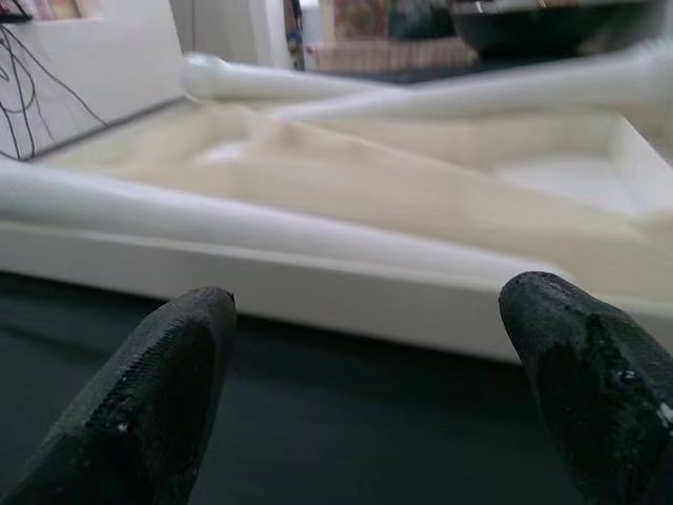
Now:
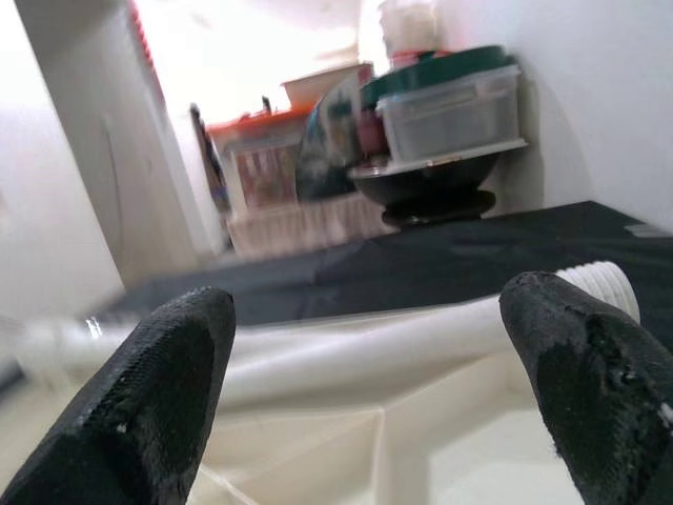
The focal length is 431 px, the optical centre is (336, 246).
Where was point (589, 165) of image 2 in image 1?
out of view
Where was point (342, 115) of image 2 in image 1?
out of view
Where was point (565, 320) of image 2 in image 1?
on the gripper
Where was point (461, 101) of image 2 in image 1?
out of view
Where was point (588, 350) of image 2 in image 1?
on the gripper
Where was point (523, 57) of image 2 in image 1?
out of view
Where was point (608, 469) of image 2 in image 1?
on the gripper
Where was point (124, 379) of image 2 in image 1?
on the gripper
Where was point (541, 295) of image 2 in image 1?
on the gripper
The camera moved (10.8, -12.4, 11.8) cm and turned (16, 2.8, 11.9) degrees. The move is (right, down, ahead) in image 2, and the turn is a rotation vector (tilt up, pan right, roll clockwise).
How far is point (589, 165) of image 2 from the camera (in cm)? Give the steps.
Same point in image 1: out of view, so can't triangulate
Depth ≈ 67.7 cm
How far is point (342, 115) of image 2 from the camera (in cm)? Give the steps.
Same point in image 1: out of view, so can't triangulate
Depth ≈ 126.1 cm
